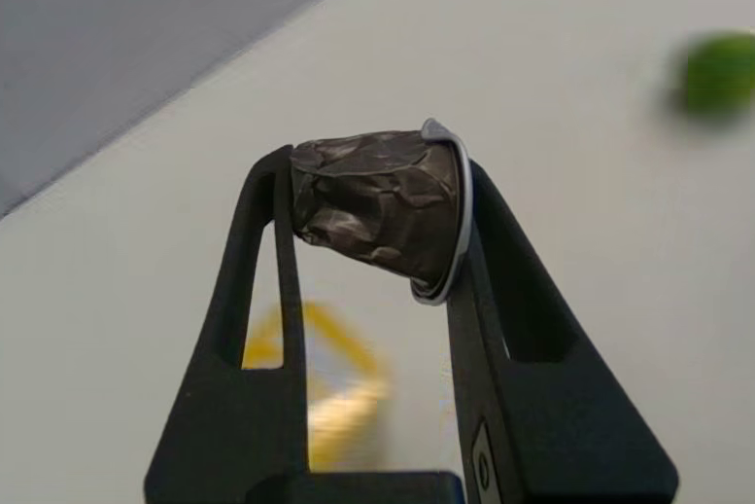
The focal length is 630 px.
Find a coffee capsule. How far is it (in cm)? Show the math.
Location: (382, 207)
Endpoints: (294, 219), (471, 210)
Size in the image = sqrt((471 - 294)**2 + (219 - 210)**2) = 177 px
Actual size ~ 3.0 cm
Distance from the camera = focal length * actual size / size in the image = 630 * 3.0 / 177 = 10.7 cm
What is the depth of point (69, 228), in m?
0.57
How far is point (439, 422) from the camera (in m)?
0.45
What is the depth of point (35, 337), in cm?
52.3
